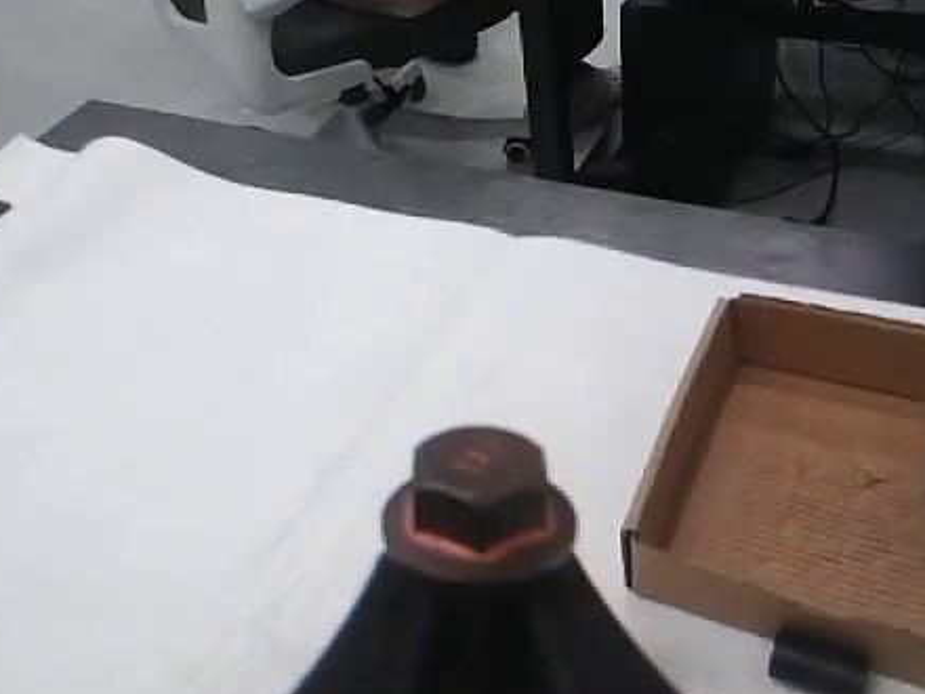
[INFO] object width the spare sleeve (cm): 2.0
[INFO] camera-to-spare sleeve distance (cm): 38.3
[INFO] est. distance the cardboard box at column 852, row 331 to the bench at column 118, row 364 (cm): 38.6
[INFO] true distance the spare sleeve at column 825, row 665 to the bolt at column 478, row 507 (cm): 32.7
